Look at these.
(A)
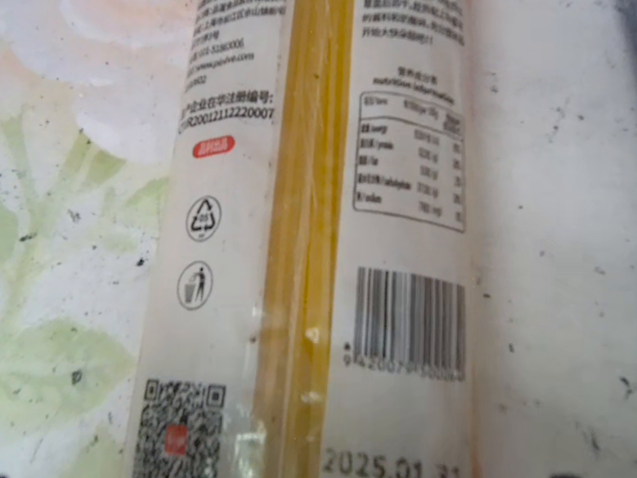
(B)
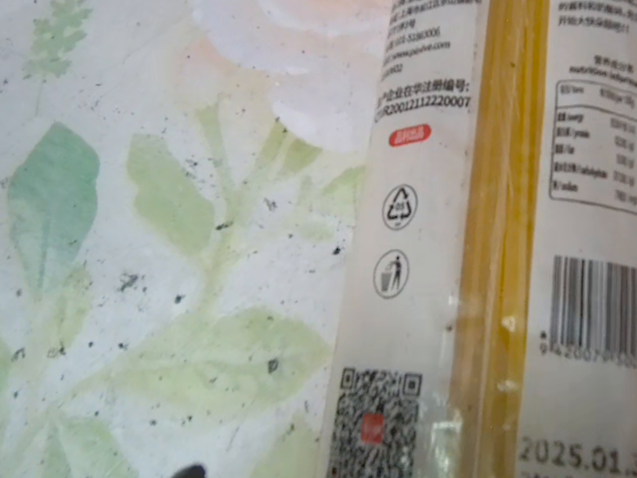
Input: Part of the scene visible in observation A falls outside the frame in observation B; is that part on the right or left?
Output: Right
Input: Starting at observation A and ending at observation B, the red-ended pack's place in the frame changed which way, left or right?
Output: Right
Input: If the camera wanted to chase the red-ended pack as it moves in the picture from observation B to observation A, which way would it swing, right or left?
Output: Left
